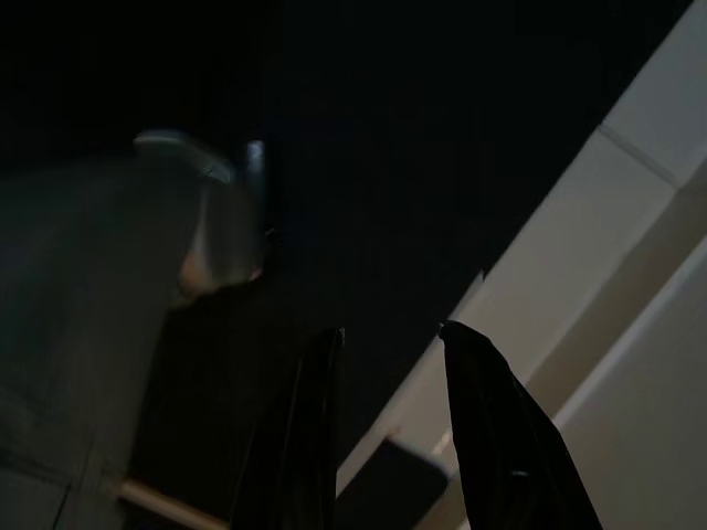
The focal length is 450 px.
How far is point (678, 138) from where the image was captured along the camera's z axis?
24.00 inches

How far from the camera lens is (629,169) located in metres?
0.613

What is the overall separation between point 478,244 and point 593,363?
8.92 inches

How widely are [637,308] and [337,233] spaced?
0.415 metres

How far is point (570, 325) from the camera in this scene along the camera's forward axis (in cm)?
63.2

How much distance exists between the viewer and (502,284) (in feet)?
2.072

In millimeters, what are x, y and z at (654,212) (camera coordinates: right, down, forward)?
(423, -62, 622)

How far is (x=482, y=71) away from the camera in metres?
0.580

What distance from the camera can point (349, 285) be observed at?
0.618 m

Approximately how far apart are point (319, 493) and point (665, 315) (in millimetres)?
638

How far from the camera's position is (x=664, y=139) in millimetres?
609

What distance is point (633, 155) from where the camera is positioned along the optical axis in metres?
0.611

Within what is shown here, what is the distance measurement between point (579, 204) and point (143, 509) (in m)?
0.824

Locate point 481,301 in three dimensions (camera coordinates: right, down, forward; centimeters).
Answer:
(18.2, 6.5, 63.4)

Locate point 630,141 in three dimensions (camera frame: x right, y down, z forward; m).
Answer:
(0.381, -0.158, 0.609)

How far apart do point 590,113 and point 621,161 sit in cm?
8.0

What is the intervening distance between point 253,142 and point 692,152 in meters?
0.598

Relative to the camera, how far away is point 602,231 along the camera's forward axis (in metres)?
0.622
